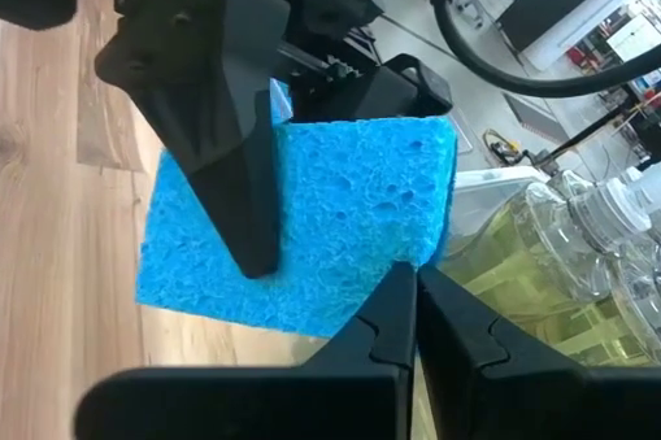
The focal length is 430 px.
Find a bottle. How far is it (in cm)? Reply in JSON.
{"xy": [534, 264], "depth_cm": 20.2}
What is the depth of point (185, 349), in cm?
25.0
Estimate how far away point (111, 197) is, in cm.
27.0
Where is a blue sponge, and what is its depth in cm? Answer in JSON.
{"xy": [366, 171], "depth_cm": 12.1}
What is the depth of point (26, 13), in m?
0.123
